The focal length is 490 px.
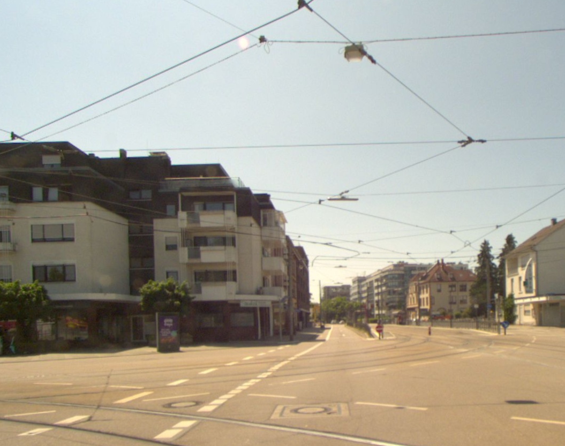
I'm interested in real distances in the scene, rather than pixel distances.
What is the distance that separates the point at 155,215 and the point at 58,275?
8656 mm

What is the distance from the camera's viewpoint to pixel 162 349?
29.2 meters

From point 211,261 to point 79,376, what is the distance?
22.1 meters

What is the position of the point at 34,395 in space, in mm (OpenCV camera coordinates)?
(-6161, 4391, 12507)

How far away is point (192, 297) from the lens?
35.9 meters

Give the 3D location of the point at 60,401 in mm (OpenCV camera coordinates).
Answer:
(-5055, 4127, 11331)

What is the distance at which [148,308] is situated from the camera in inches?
1375

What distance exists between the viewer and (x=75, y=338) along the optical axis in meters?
34.9

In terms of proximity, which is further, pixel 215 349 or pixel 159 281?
pixel 159 281

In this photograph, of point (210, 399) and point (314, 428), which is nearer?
point (314, 428)

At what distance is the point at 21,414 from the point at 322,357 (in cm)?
1320

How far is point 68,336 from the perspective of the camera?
37148 mm

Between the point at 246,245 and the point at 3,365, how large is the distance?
2048 cm

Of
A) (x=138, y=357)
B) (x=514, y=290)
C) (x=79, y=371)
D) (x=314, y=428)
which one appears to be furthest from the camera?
(x=514, y=290)

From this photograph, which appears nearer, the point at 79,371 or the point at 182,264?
the point at 79,371

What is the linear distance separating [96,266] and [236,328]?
11.3m

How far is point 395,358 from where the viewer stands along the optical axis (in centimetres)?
1957

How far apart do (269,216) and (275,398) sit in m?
36.5

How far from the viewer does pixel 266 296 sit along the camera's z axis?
40.0m

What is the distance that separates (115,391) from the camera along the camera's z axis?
12.7 metres

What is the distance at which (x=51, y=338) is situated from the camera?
35567mm

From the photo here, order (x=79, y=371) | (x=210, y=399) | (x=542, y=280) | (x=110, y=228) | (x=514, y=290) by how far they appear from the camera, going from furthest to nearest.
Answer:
1. (x=514, y=290)
2. (x=542, y=280)
3. (x=110, y=228)
4. (x=79, y=371)
5. (x=210, y=399)

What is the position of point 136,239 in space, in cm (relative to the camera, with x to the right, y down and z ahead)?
(-1144, 164, 4180)
